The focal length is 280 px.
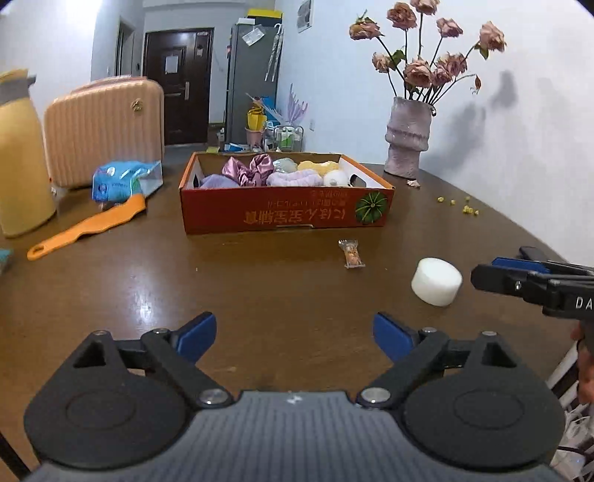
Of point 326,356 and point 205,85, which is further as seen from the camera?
point 205,85

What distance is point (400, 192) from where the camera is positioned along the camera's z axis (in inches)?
24.91

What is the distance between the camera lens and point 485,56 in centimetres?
45.8

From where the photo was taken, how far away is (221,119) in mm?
4226

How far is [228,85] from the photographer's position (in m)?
2.61

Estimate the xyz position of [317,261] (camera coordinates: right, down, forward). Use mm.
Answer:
(26, 17, 348)

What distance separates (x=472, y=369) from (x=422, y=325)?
0.726 feet

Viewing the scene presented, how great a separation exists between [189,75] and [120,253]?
4.62 metres

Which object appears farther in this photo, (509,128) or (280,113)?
(280,113)

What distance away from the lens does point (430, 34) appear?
2.373 feet

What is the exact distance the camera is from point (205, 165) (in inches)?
20.90

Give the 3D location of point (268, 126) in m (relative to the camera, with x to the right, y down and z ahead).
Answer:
(-0.237, -1.045, 2.227)

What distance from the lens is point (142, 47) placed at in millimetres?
3064

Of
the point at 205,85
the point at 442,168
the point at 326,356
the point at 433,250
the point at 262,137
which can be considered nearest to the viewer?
the point at 326,356

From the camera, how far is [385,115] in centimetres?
113.7

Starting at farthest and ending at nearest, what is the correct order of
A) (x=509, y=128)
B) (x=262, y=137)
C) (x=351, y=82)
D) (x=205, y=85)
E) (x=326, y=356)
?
1. (x=205, y=85)
2. (x=262, y=137)
3. (x=351, y=82)
4. (x=509, y=128)
5. (x=326, y=356)

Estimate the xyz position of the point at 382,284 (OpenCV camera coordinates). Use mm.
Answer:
(103, 43, 318)

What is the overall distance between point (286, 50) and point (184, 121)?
246.0cm

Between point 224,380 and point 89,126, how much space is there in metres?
0.60

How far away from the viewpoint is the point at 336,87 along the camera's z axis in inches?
60.31

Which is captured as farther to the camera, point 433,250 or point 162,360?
point 433,250

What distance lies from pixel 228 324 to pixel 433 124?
0.97 meters

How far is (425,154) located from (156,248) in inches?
37.73
